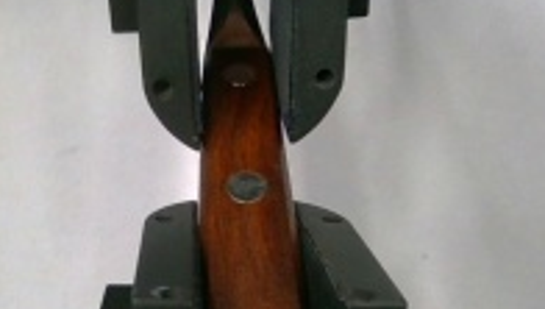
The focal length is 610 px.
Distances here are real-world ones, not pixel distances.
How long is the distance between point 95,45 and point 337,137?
0.085m

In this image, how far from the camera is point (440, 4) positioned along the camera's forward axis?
0.704 feet

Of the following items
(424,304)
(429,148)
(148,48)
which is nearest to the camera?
(148,48)

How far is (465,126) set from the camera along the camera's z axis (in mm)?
195

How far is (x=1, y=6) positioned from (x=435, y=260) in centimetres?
16.5

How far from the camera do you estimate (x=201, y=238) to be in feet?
0.260

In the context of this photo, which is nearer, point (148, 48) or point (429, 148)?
point (148, 48)

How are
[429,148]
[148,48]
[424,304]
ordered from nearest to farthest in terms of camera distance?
1. [148,48]
2. [424,304]
3. [429,148]

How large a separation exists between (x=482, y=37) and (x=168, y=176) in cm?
11.0

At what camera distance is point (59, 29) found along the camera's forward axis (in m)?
0.203

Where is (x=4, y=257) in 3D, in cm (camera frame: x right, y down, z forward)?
(-7.9, 3.0, 16.7)

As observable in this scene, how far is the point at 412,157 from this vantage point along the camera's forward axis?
0.189 meters

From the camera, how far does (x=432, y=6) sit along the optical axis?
0.702 ft

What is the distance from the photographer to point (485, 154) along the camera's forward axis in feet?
0.627

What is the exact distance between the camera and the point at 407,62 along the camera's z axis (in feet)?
0.668

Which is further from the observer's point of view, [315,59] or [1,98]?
[1,98]

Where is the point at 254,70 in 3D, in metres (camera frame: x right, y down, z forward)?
(-0.003, -0.014, 0.102)

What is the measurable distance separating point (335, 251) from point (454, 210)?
11.5 centimetres

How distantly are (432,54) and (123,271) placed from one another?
119 mm

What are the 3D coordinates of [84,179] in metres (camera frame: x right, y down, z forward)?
(-0.058, 0.008, 0.179)

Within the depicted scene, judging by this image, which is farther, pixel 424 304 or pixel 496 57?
pixel 496 57

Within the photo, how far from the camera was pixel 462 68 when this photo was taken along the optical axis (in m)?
0.204

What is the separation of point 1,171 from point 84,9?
2.54 inches
